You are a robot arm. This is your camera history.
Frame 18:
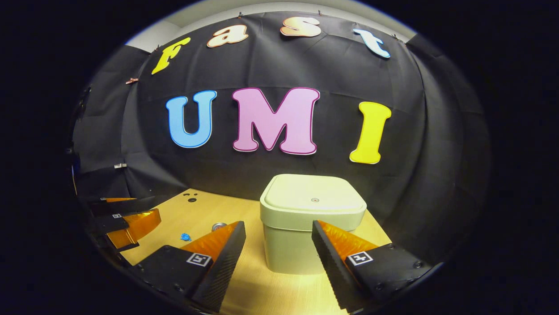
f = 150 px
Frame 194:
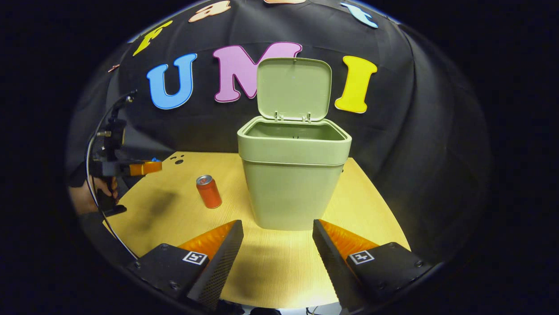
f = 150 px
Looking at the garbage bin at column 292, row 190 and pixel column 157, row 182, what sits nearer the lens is the garbage bin at column 292, row 190.
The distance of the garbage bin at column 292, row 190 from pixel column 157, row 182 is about 66.9cm.
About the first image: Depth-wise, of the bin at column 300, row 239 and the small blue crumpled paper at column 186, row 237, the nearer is the bin.
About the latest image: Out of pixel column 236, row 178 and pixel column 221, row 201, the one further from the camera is pixel column 236, row 178.
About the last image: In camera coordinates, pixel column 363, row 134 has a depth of 61.2cm.
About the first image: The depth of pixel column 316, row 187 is 30.2cm.
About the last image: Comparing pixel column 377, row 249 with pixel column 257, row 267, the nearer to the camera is pixel column 377, row 249.
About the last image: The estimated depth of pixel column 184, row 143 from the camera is 71.3cm.
